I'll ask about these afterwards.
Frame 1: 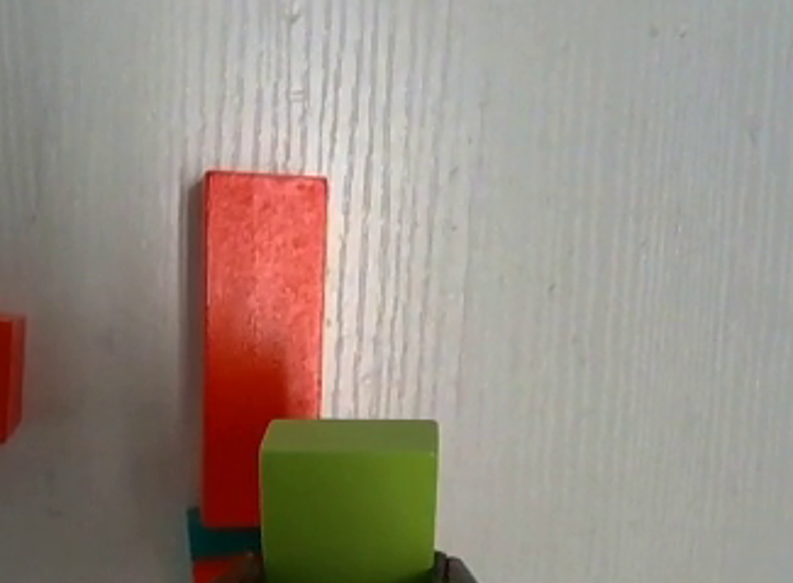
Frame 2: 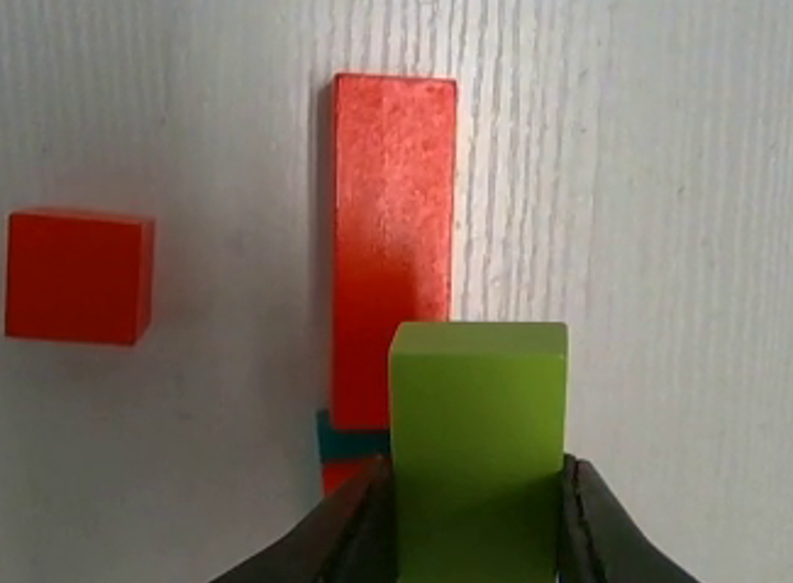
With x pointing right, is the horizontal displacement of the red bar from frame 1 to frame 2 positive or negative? positive
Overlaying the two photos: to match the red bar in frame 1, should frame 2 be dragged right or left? left
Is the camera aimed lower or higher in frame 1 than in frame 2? higher
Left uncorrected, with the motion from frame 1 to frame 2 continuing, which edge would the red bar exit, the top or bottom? top
